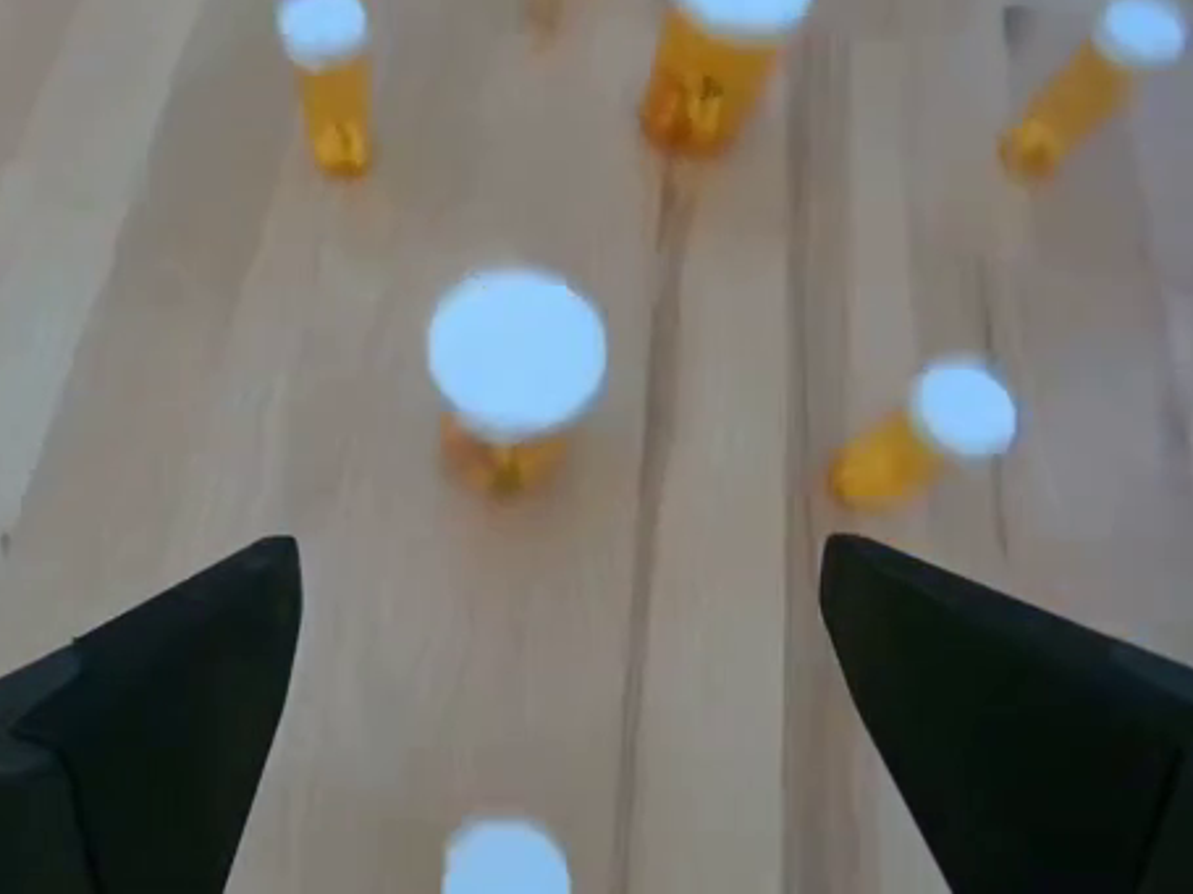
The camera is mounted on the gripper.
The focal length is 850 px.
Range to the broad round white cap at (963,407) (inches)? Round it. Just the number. 9
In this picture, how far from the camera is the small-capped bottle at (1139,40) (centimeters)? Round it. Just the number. 27
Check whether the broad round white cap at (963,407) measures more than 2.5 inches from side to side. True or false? false
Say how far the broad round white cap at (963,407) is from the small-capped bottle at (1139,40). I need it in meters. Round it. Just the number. 0.16
